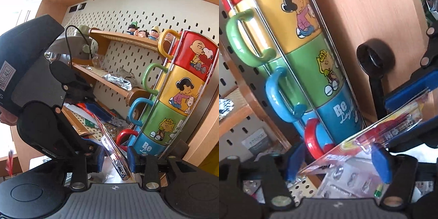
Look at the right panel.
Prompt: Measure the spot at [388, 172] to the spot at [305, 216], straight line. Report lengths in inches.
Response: Roughly 2.5 inches

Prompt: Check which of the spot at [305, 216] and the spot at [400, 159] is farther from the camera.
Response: The spot at [400, 159]

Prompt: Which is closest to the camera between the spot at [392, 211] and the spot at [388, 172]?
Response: The spot at [392, 211]

